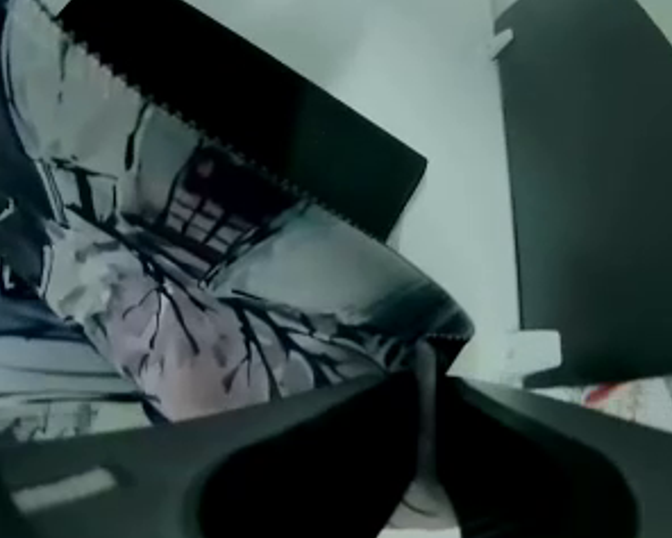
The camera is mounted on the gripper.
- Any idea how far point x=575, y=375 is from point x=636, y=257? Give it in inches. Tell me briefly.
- Point x=575, y=375 and point x=636, y=257 are 4.5 inches apart.
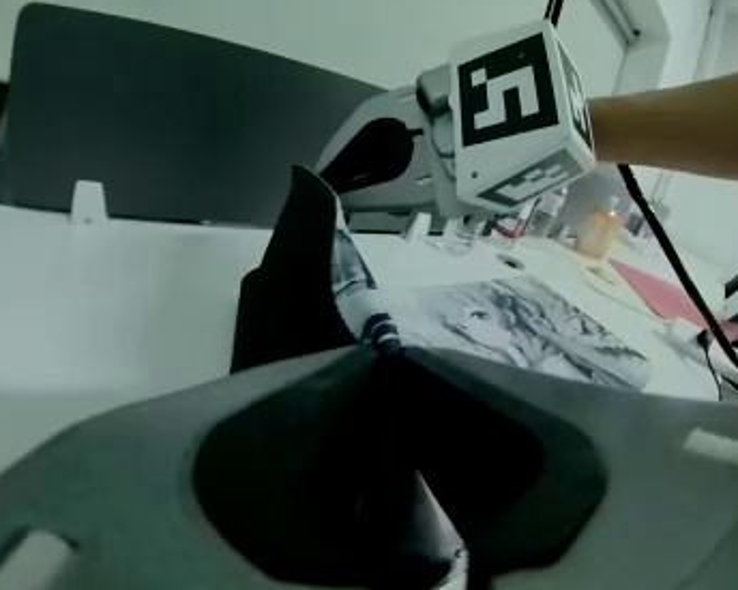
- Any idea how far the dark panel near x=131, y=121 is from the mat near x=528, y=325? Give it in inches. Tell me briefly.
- The dark panel near x=131, y=121 and the mat near x=528, y=325 are 23.6 inches apart.
